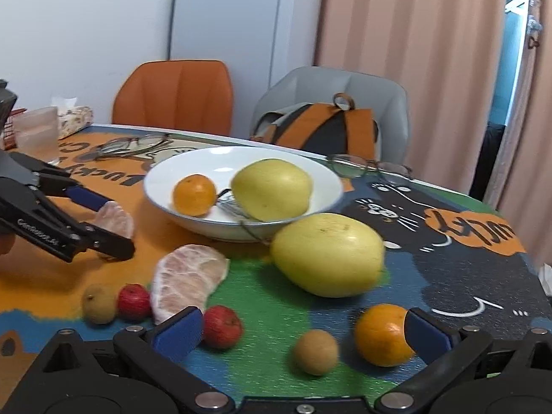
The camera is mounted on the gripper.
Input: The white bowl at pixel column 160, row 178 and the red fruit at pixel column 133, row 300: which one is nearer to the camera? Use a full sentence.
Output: Between the white bowl at pixel column 160, row 178 and the red fruit at pixel column 133, row 300, the one that comes first in depth is the red fruit.
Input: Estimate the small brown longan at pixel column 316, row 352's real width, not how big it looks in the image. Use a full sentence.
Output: Measured across, the small brown longan at pixel column 316, row 352 comes to 0.027 m.
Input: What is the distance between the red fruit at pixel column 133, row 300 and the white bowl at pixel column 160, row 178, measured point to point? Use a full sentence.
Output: The real-world distance between the red fruit at pixel column 133, row 300 and the white bowl at pixel column 160, row 178 is approximately 0.173 m.
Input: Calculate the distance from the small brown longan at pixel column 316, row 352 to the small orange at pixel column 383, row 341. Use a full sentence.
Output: The small orange at pixel column 383, row 341 lies at a distance from the small brown longan at pixel column 316, row 352 of about 0.038 m.
